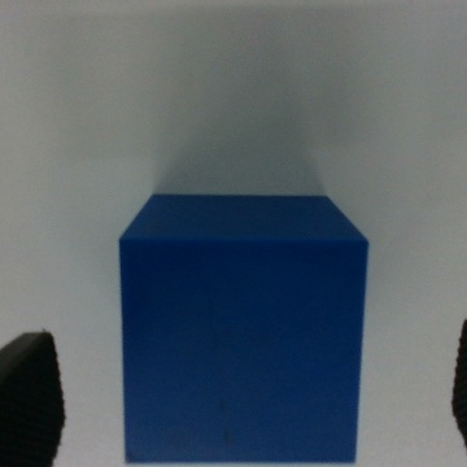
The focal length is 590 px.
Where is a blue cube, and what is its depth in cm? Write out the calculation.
Position in the image: (241, 340)
Edges: (123, 328), (361, 328)
Size in the image = 361 - 123 = 238 px
Physical size ≈ 5.2 cm
Depth = focal length × physical size / size in the image = 590 × 5.2 / 238 = 12.9 cm
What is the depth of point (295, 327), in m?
0.127
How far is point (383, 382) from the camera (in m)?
0.181
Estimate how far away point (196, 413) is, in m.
0.132
